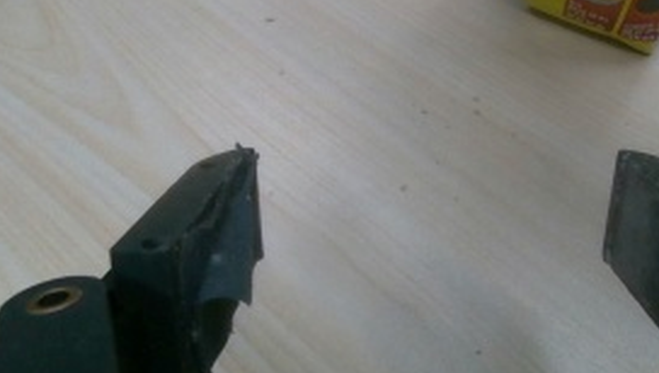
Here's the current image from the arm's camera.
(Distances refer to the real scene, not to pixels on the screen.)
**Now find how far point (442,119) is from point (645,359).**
8.4 cm

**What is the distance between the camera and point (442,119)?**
15.9 cm

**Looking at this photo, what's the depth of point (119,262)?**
6.7 cm

